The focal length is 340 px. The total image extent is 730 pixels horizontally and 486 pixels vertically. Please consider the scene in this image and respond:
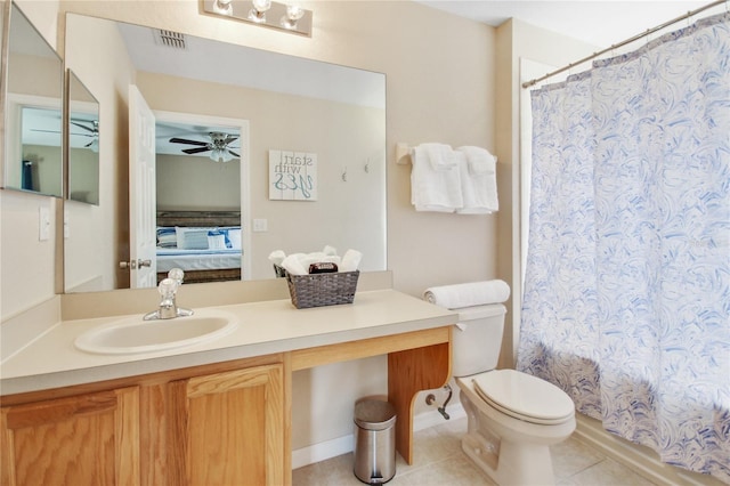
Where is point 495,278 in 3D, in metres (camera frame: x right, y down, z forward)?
(0.88, 0.24, 2.30)

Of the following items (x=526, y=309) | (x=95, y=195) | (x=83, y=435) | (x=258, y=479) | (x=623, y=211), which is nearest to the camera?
(x=83, y=435)

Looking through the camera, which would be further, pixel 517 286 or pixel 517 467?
pixel 517 286

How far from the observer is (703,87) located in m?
1.38

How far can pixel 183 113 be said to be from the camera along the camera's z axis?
1.52 m

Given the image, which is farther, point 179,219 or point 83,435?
point 179,219

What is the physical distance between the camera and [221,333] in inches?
44.7

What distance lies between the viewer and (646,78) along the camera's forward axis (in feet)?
5.18

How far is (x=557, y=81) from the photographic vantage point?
2.21 m

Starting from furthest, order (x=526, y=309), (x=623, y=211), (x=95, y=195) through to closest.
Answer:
(x=526, y=309), (x=623, y=211), (x=95, y=195)

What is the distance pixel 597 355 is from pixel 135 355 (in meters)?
2.13

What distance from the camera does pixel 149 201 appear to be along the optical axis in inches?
57.8

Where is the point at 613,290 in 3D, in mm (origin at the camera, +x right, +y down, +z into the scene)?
(1245, 238, 1711)

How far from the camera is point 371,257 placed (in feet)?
6.19

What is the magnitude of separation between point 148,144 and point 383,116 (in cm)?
115

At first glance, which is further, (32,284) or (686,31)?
(686,31)

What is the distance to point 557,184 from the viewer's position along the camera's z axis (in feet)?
6.59

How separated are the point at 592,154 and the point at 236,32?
1.92 m

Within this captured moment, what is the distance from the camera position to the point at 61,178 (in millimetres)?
1229

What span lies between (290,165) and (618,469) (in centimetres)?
226

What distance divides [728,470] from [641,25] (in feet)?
8.24

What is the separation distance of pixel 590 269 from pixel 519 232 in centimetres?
47

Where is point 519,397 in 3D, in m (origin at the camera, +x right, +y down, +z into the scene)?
(0.70, 0.70, 1.54)
